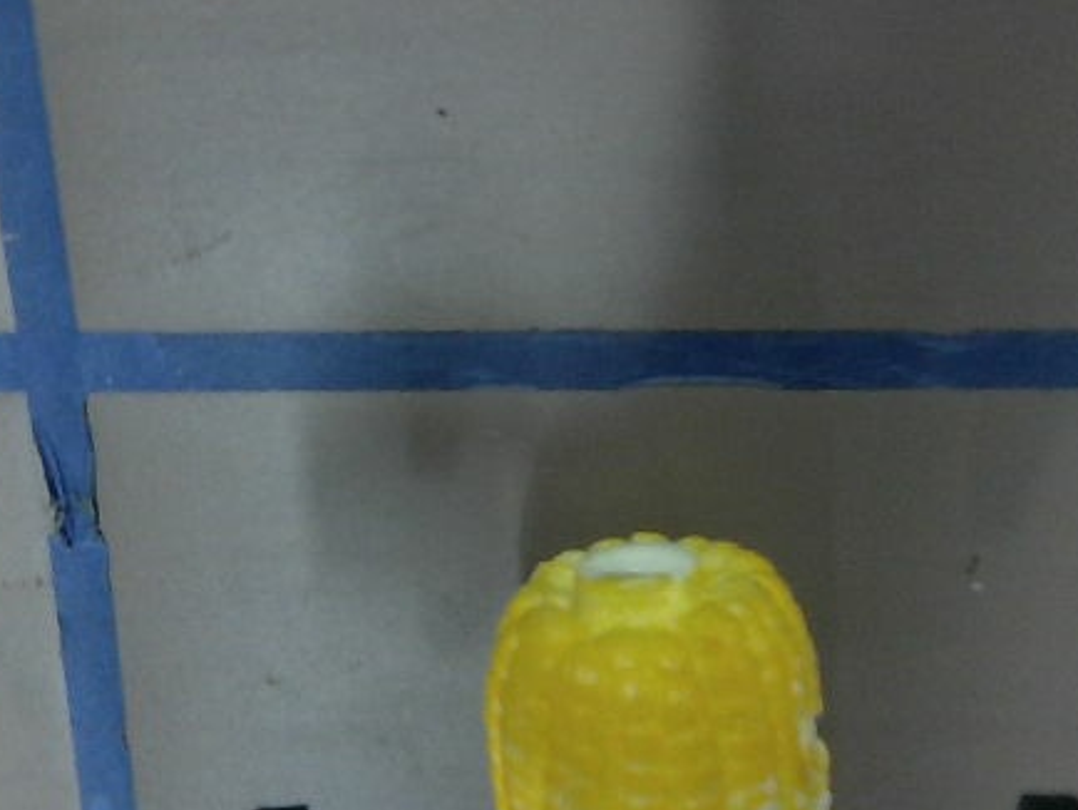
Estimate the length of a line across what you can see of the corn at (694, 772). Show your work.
Physical size ≈ 4.9 cm
Edges: (494, 777), (829, 769)
Size in pixels = sqrt((829 - 494)^2 + (777 - 769)^2) = 335 px
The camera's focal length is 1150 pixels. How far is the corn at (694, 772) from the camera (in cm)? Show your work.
Depth = focal length * physical size / size in pixels = 1150 * 4.9 / 335 = 16.8 cm
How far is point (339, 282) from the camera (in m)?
0.182
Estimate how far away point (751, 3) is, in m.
0.171
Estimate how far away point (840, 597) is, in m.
0.197
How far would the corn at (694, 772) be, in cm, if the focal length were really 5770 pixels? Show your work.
Depth = focal length * physical size / size in pixels = 5770 * 4.9 / 335 = 84.4 cm
